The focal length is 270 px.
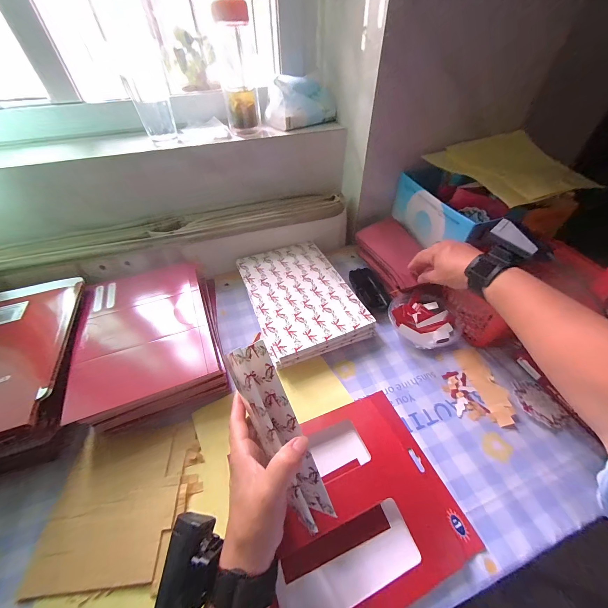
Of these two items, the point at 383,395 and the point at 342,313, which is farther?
the point at 342,313

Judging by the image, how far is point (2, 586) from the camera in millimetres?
271

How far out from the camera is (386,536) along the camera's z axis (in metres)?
0.294

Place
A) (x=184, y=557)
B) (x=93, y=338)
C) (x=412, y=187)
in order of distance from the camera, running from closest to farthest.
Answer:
(x=184, y=557)
(x=412, y=187)
(x=93, y=338)

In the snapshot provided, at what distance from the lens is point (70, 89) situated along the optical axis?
21.89 inches

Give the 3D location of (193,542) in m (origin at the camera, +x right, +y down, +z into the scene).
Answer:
(-0.094, 0.203, 0.228)

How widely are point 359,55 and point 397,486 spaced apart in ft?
2.184

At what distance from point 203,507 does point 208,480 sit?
1.10 inches

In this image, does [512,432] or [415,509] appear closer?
[415,509]

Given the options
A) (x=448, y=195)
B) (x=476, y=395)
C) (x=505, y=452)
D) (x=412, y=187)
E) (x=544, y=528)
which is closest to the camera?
(x=544, y=528)

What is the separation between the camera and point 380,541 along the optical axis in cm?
29.3

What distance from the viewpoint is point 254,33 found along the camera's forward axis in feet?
1.754

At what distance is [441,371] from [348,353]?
0.151 metres

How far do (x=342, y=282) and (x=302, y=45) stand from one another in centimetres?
50.9

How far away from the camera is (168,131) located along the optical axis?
1.676 ft

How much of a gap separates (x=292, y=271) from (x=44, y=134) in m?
0.569

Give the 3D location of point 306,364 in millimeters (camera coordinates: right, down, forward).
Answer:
(5, 101, 446)

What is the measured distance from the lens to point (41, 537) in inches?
12.06

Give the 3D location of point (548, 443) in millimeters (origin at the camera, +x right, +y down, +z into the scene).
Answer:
(329, 187, 360)

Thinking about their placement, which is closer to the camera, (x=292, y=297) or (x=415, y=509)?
(x=415, y=509)

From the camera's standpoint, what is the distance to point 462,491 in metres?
0.326

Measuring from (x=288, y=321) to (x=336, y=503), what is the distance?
0.840ft

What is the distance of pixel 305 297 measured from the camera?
49.4 cm
